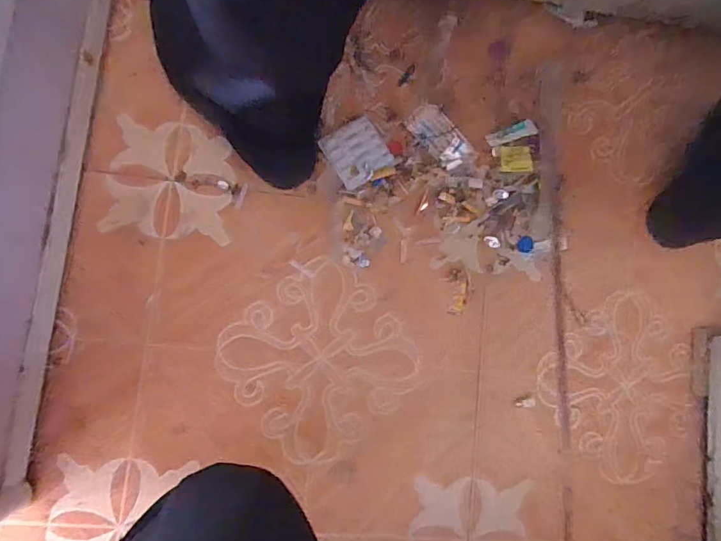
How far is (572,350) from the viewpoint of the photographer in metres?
0.62

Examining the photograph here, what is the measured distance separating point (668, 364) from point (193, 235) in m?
0.64

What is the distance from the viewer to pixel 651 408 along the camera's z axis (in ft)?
2.04

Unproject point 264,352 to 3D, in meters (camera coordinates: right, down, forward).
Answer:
(-0.114, 0.099, 0.593)

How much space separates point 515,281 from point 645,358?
206mm

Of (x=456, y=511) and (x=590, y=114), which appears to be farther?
(x=590, y=114)

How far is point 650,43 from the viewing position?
0.68 metres

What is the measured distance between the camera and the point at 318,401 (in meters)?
0.59

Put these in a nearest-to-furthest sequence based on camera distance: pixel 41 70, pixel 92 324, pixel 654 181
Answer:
pixel 41 70 < pixel 92 324 < pixel 654 181

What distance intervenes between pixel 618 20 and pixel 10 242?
0.80 m

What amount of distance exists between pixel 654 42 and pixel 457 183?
14.62 inches

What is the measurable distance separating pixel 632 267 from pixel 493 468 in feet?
1.08

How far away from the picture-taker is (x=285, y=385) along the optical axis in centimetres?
59.0

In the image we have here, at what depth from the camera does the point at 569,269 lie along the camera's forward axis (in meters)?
0.63

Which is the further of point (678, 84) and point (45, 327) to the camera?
point (678, 84)

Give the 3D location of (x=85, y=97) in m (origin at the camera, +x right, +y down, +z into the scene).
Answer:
(-0.319, -0.202, 0.587)

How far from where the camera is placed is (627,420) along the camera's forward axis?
24.43 inches

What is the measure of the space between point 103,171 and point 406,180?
0.37m

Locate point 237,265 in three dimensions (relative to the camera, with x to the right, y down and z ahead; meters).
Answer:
(-0.150, -0.006, 0.606)

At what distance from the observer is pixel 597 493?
0.61 meters

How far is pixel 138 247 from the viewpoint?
1.962 feet

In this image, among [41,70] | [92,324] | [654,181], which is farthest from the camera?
[654,181]

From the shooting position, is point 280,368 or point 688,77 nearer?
point 280,368
